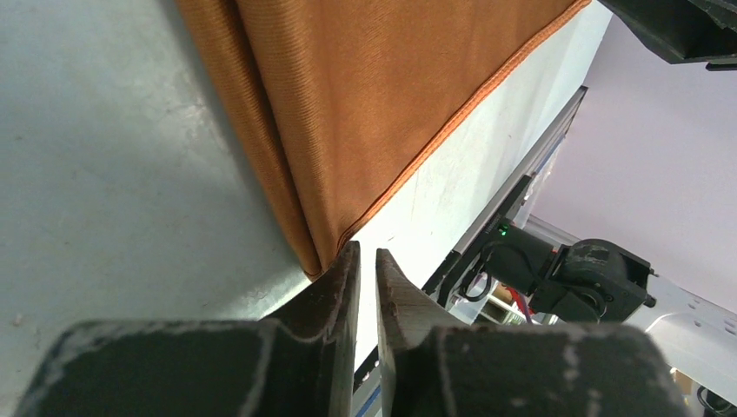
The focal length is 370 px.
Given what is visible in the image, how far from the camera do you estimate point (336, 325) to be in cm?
7.3

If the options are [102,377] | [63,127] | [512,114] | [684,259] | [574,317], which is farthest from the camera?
[684,259]

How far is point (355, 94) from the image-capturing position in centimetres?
11.1

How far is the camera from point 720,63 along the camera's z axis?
9.09 inches

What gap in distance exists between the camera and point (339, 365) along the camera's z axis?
63 millimetres

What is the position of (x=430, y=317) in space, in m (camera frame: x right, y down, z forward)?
(0.013, 0.023, 0.078)

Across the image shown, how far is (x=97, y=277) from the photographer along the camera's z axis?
73 mm

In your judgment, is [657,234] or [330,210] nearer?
[330,210]

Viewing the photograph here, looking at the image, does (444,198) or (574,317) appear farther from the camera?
(574,317)

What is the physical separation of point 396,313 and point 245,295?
0.056 metres

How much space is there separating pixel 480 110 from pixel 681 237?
0.581m

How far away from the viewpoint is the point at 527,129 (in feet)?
1.161

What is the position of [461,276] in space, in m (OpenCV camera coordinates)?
(0.090, 0.065, 0.366)

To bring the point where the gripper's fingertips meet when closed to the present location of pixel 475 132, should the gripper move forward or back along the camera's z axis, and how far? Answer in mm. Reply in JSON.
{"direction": "forward", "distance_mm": 78}

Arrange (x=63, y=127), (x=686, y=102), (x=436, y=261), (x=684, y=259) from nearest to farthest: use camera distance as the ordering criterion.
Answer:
1. (x=63, y=127)
2. (x=436, y=261)
3. (x=686, y=102)
4. (x=684, y=259)

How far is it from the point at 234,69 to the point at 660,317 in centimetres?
39.2

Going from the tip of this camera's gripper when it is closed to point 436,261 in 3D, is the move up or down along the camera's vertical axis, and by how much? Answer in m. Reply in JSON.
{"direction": "down", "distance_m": 0.024}

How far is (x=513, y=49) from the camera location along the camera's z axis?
0.658ft

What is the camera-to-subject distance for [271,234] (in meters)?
0.111

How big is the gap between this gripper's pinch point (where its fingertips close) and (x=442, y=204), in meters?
0.107

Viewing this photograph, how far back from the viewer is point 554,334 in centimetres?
3.3

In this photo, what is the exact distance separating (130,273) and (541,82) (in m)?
0.319

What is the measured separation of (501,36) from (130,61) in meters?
0.169

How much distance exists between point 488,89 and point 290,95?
13.7 centimetres

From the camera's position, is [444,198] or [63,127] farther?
[444,198]

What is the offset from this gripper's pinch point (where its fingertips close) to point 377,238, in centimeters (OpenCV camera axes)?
(0.5, -0.4, 3.1)

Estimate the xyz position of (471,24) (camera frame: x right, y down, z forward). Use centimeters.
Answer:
(4.1, -7.6, 15.1)
